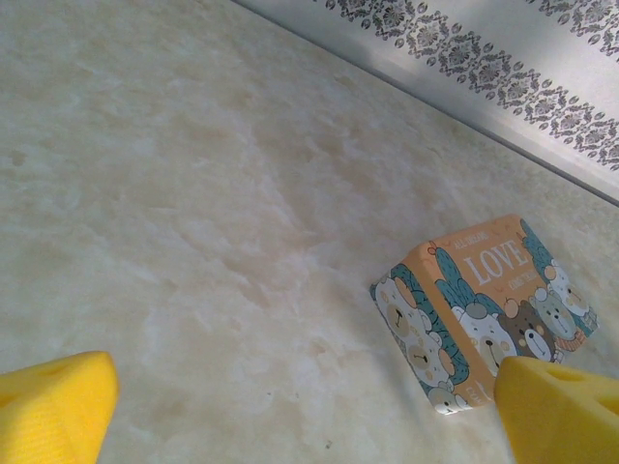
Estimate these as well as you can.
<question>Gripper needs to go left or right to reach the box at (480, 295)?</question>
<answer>right</answer>
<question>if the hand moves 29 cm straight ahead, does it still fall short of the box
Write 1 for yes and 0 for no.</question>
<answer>0</answer>
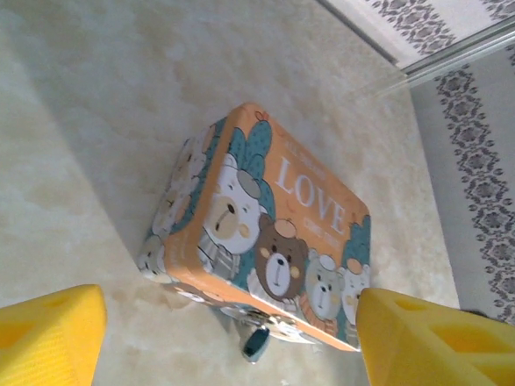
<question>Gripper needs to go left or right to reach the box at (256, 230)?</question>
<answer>right</answer>
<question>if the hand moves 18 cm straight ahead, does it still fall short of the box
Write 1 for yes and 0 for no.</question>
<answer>0</answer>
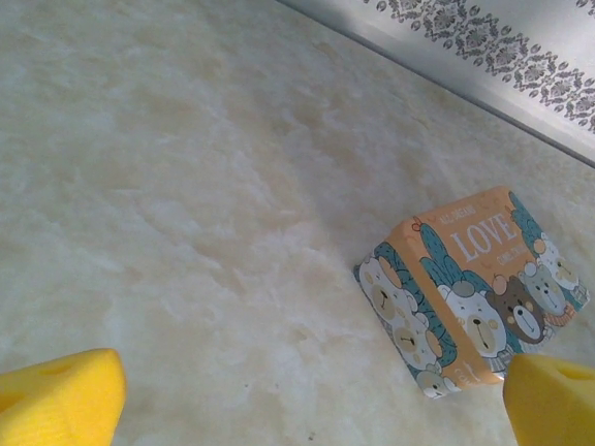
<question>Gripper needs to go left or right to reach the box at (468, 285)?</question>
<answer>right</answer>
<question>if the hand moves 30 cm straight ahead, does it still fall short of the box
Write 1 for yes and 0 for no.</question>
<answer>0</answer>
